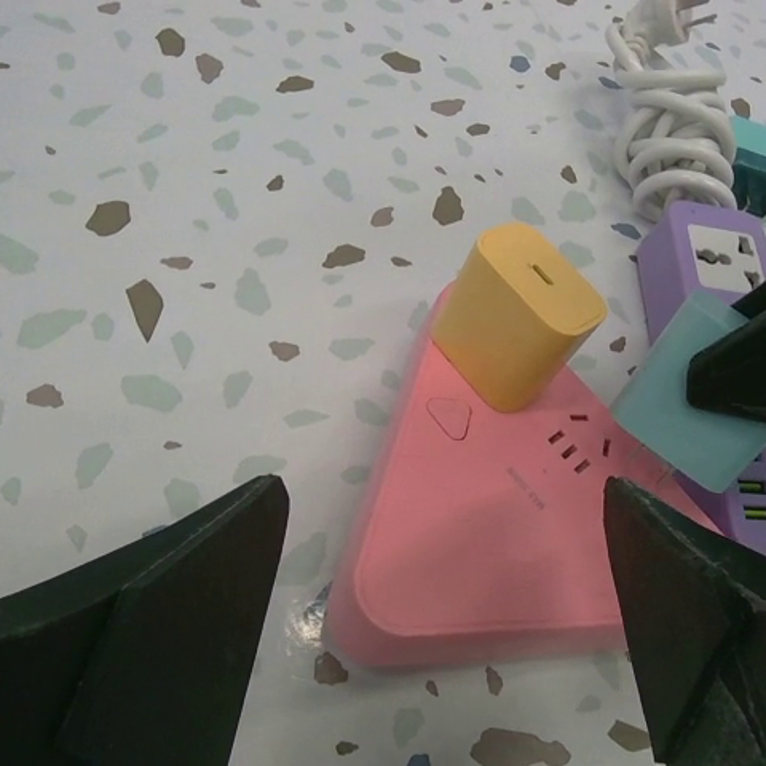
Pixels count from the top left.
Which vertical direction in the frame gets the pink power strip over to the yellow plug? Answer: Up.
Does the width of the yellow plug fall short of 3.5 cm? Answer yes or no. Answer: No.
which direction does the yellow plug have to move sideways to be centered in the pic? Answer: Left.
